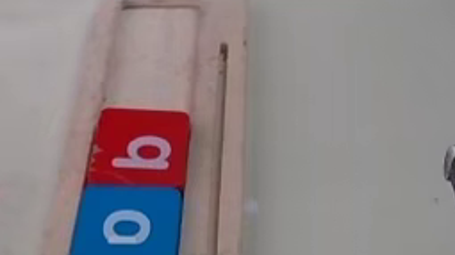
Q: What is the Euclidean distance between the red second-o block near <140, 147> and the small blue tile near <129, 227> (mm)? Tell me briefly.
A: I get 30 millimetres.
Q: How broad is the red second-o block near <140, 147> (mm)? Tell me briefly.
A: It's about 31 millimetres across.
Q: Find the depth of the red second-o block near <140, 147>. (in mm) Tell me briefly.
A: Depth: 228 millimetres.
